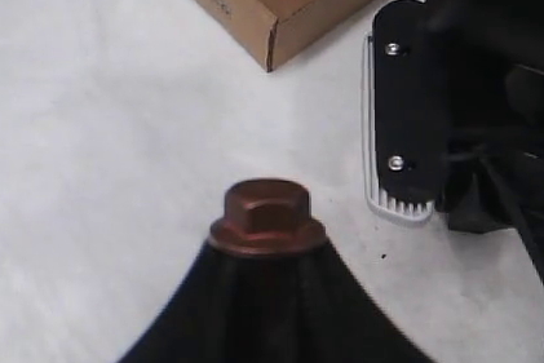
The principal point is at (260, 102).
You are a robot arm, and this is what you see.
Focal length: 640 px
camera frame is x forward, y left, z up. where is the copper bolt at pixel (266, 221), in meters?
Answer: (0.105, -0.001, -0.020)
